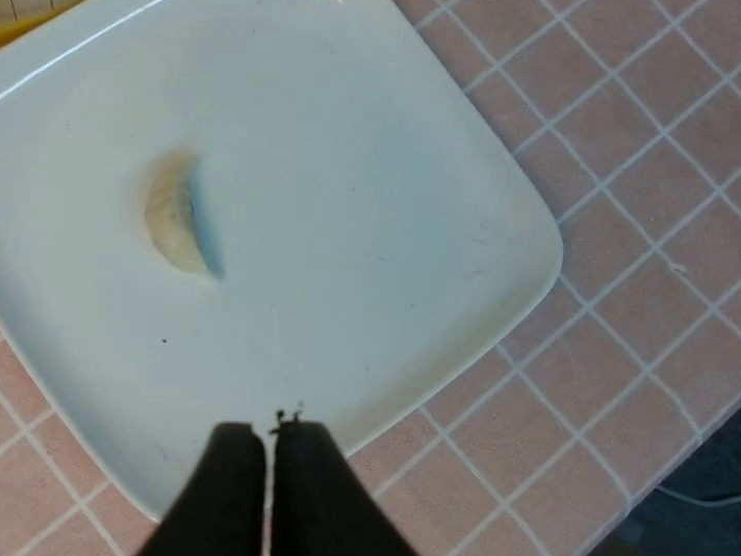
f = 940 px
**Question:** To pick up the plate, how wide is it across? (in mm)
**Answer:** 240 millimetres.

